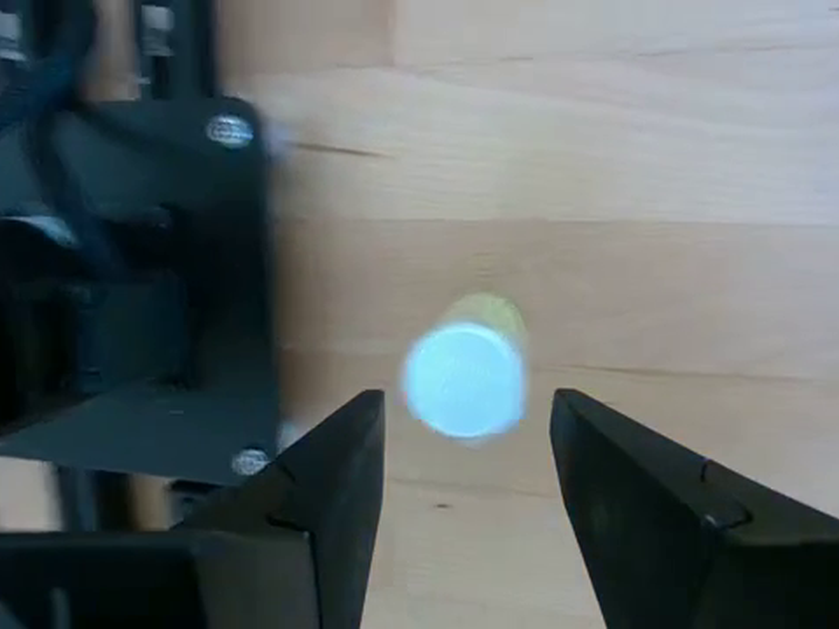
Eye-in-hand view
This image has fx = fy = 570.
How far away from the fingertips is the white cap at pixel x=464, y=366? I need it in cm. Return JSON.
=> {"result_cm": 2.1}
